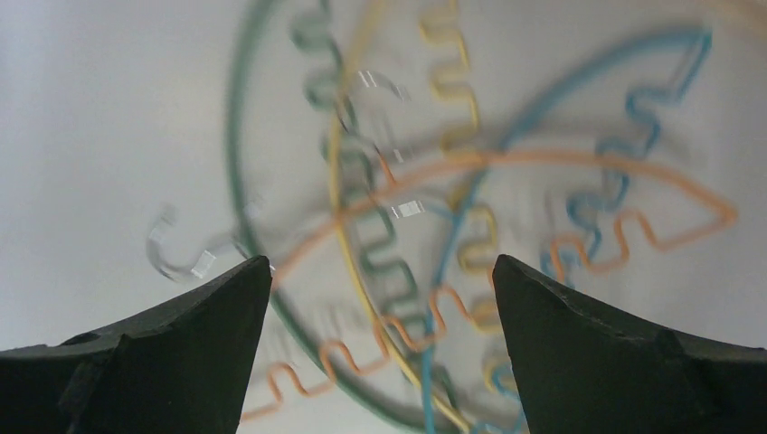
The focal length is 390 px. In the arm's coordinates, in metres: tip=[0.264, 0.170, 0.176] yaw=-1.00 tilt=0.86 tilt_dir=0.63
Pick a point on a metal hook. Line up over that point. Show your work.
Metal hook: at (224, 243)
Spot straight below the gripper: (397, 231)
Offset right in the picture ~ -0.144 m
Offset up in the picture ~ -0.012 m
Picture right, in the arm's axes = (cos(yaw), sin(yaw)) = (cos(-1.00), sin(-1.00)) = (0.540, -0.841)
Picture up, in the arm's axes = (-sin(yaw), cos(yaw)) = (0.841, 0.540)
Move = offset right * picture right + offset up * picture up = -0.144 * (0.540, -0.841) + (-0.012) * (0.841, 0.540) = (-0.088, 0.115) m
Target = tip + move = (0.264, 0.170) + (-0.088, 0.115) = (0.176, 0.285) m
Distance to move = sqrt((-0.088)**2 + 0.115**2) = 0.145 m
Lined up already (within 0.02 m)? 0.145 >= 0.02, so no
